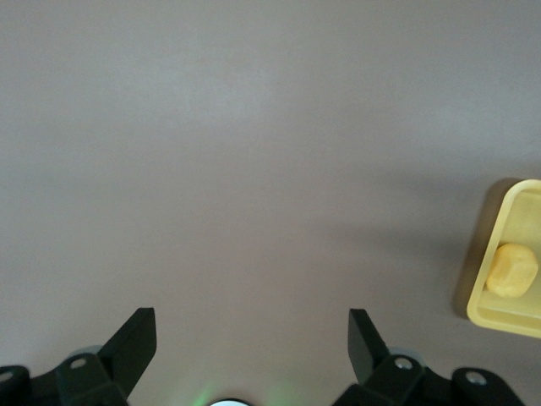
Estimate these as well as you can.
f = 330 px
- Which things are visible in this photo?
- A yellow tray, a rounded yellow-orange object inside it, two black gripper fingers, a grey surface and part of a pale, rounded shape at the bottom edge are visible.
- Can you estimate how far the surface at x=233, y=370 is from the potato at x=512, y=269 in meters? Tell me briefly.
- About 0.538 metres apart.
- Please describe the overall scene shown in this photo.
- The photo shows a mostly empty, smooth grey surface viewed from a camera on a gripper, with two black gripper fingers at the bottom edge. On the right, partly cut off by the frame, is a yellow tray holding a rounded yellow-orange object. A faint green glow and part of a pale, rounded shape with a dark rim are visible at the bottom between the fingers.
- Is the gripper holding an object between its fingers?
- No, the gripper is not holding anything between its fingers.
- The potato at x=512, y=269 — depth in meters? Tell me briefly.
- That's 0.520 metres.
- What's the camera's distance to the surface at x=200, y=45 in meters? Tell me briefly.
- Roughly 0.526 metres from the viewpoint.
